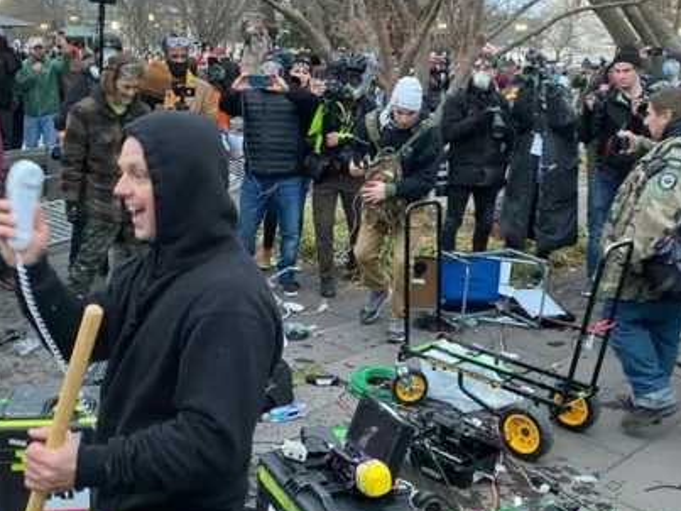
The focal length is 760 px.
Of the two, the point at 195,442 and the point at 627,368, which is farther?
the point at 627,368

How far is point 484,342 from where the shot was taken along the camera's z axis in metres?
6.66

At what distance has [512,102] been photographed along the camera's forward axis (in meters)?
8.36

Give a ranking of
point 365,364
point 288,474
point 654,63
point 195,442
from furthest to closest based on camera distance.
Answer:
1. point 654,63
2. point 365,364
3. point 288,474
4. point 195,442

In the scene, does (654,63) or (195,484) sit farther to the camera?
(654,63)

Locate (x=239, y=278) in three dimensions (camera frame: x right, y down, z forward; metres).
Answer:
(-0.28, 0.06, 2.08)

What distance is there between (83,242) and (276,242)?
316 cm

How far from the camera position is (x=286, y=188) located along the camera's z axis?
24.4 feet

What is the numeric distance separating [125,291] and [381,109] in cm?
564

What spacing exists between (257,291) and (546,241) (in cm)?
651

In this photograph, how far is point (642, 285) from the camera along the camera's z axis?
4917 mm

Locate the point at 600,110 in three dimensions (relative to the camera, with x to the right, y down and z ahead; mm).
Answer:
(2591, -1441, 7721)

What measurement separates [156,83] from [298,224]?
1.91 m

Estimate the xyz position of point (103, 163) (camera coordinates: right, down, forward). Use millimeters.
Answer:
(-1902, -740, 6060)

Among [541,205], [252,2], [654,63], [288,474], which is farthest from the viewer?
[252,2]

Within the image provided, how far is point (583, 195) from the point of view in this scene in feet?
43.8

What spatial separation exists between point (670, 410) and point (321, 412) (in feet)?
7.48

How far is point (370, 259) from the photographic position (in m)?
6.77

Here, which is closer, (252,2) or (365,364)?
(365,364)

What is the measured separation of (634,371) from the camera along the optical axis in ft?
16.6

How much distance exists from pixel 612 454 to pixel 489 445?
99cm

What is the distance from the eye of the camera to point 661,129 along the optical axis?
16.4 ft

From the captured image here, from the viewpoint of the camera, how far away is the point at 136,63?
602cm
